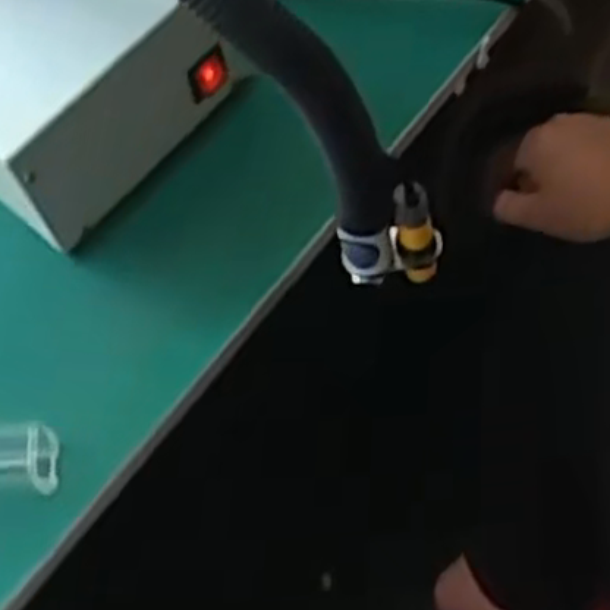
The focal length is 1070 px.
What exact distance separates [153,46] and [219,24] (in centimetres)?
10.6

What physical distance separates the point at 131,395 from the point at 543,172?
329 mm

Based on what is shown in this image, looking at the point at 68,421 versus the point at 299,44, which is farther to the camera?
the point at 68,421

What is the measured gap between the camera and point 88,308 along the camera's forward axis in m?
0.611

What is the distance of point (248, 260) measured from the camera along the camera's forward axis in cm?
63.1

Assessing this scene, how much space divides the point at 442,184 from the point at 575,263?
0.133 m

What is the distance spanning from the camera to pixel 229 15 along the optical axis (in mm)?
435

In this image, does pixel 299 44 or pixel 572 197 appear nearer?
pixel 299 44

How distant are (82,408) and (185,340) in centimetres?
7.0

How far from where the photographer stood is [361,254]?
0.548 m

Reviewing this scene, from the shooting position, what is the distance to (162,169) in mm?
613

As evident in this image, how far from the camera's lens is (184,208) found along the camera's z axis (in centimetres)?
61.8

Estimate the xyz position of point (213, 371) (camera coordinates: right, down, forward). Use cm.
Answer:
(-5.0, 3.5, 58.6)

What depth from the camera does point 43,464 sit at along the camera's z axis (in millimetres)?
549

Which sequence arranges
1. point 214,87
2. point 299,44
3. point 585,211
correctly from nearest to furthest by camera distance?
point 299,44 → point 214,87 → point 585,211

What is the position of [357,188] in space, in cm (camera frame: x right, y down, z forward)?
(2.6, -5.7, 52.2)

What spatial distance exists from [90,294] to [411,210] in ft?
0.637

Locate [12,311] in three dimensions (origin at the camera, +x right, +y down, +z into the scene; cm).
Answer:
(-16.3, 0.3, 60.2)

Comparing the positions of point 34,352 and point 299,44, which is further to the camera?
point 34,352

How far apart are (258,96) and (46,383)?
0.205 m

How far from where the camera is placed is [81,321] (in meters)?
0.613

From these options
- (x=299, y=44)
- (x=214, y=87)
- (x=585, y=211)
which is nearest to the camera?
(x=299, y=44)

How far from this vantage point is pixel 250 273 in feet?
2.076
